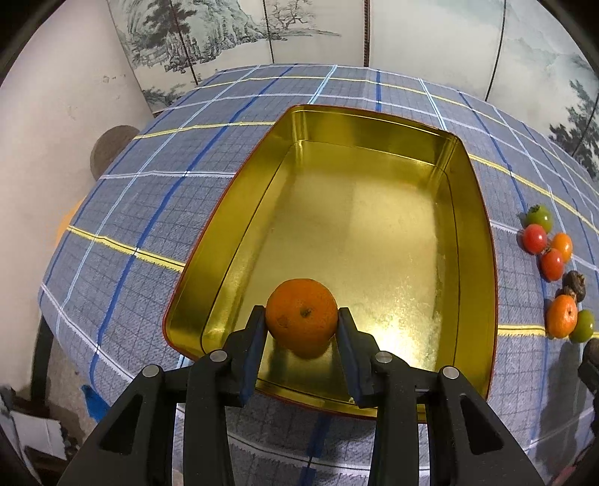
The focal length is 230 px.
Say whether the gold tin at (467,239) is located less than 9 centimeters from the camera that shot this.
no
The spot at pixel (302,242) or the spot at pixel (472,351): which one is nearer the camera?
the spot at pixel (472,351)
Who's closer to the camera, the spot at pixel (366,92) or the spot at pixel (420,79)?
the spot at pixel (366,92)
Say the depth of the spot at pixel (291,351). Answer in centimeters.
13.7 centimeters
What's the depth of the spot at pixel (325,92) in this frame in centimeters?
32.0 centimeters
